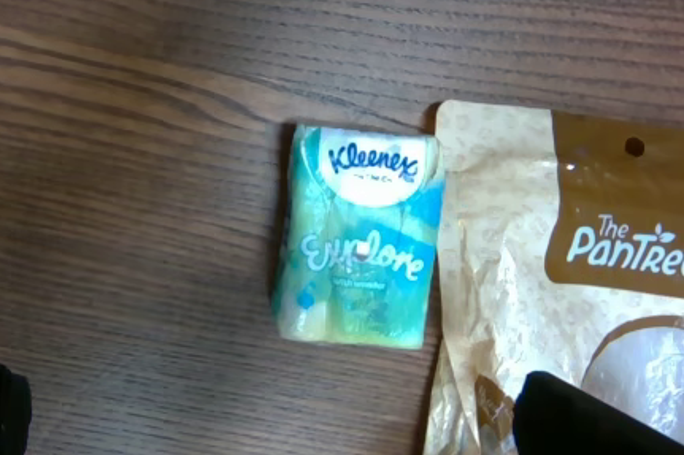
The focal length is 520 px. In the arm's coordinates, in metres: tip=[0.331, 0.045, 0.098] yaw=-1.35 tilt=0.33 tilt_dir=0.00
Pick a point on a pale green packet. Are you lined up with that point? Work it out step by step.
Pale green packet: pixel (365, 176)
Where the gripper would land: (243, 263)
Offset right in the picture ≈ 0.039 m
Offset up in the picture ≈ 0.036 m
Picture right, in the arm's axes = (cos(yaw), sin(yaw)) = (cos(-1.35), sin(-1.35)) = (0.219, -0.976)
Picture up, in the arm's axes = (-sin(yaw), cos(yaw)) = (0.976, 0.219)
Move = offset right × picture right + offset up × picture up = 0.039 × (0.219, -0.976) + 0.036 × (0.976, 0.219) = (0.044, -0.030) m
New position = tip + move = (0.331, 0.045) + (0.044, -0.030) = (0.375, 0.015) m
Length of the move = √(0.044² + (-0.030)²) = 0.053 m
Lined up (within 0.02 m)? 0.053 ≥ 0.02, so no
